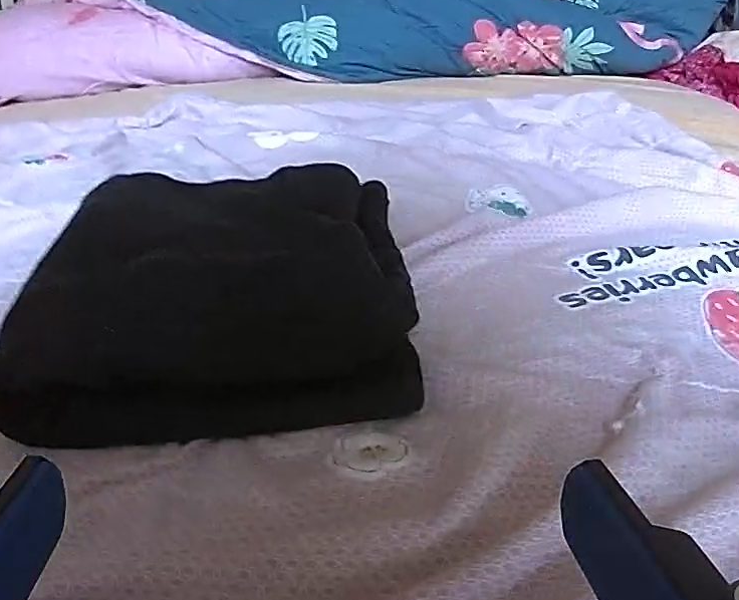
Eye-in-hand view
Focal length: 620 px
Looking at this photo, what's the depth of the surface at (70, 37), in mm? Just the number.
1095
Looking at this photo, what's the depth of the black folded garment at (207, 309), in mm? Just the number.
254
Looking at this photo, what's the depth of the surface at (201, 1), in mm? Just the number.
1103
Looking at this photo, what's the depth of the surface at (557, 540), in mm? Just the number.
183
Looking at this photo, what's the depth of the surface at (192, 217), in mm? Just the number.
346
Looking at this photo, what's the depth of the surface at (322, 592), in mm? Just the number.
176
